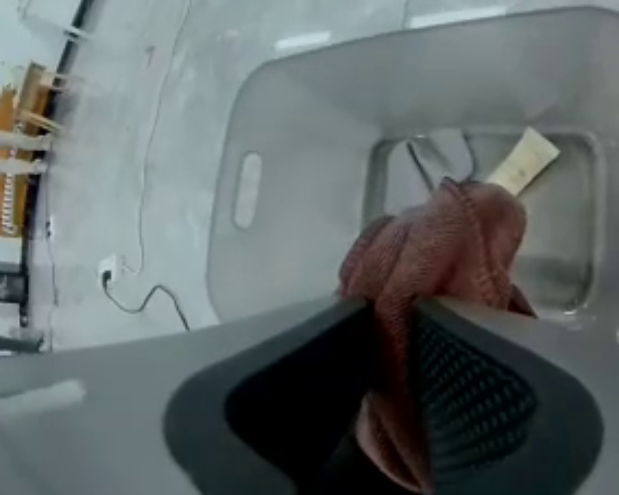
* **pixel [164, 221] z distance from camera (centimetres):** 96.4
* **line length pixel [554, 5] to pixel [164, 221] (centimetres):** 104.0
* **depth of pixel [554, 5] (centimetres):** 27.0
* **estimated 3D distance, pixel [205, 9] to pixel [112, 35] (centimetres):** 153.6
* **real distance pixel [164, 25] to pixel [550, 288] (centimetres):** 154.5
